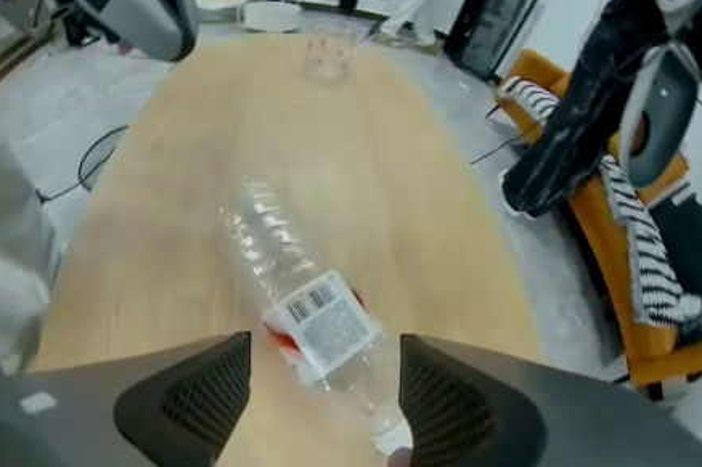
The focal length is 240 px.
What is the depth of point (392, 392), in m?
0.168
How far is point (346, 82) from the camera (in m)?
0.407
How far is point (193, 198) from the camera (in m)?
0.234
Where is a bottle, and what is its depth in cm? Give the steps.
Location: (322, 328)
Edges: (281, 350), (355, 294)
Apparent span = sqrt((355 - 281)^2 + (350 - 294)^2) = 93 px
True span ≈ 5.7 cm
Depth = focal length * true span / apparent span = 240 * 5.7 / 93 = 14.7 cm
